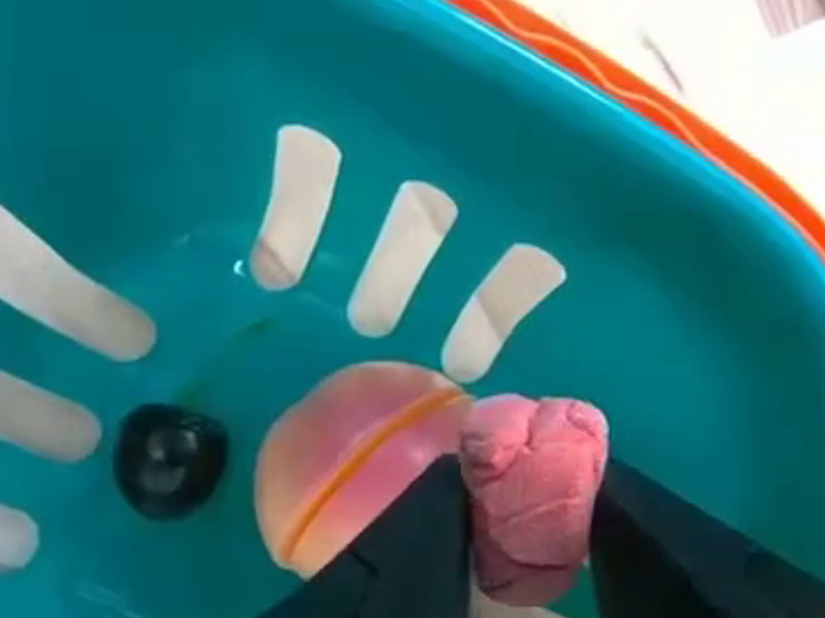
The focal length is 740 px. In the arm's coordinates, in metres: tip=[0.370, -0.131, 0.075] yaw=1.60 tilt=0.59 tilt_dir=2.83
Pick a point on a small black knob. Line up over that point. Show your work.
Small black knob: at (171, 455)
Spot straight below the gripper: (544, 489)
Gap right in the image ~ -0.063 m
Gap up in the image ~ 0.008 m
Image right, in the arm's axes = (cos(yaw), sin(yaw)) = (cos(1.60), sin(1.60)) = (-0.029, 1.000)
Image up, in the arm's axes = (-sin(yaw), cos(yaw)) = (-1.000, -0.029)
Move = gap right * image right + gap up * image up = -0.063 * (-0.029, 1.000) + 0.008 * (-1.000, -0.029) = (-0.006, -0.063) m
Goal = tip + move = (0.370, -0.131) + (-0.006, -0.063) = (0.364, -0.194) m
Length of the move = sqrt((-0.006)**2 + (-0.063)**2) = 0.063 m
Lined up before the move (within 0.02 m)? 0.063 >= 0.02, so no
